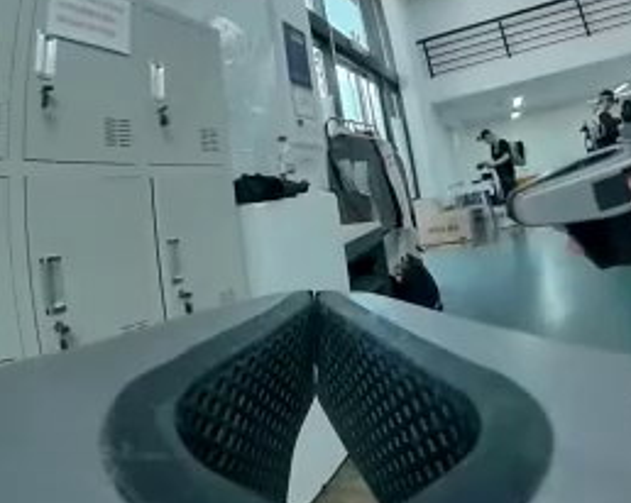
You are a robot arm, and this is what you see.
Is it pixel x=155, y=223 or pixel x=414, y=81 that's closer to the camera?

pixel x=155, y=223

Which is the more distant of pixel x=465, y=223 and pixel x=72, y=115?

pixel x=465, y=223

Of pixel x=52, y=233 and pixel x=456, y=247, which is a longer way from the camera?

pixel x=456, y=247

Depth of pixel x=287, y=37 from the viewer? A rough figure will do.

7 ft

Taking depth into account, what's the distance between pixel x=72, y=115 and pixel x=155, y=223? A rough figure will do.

1 ft

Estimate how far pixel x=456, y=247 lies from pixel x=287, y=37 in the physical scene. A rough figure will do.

10 ft

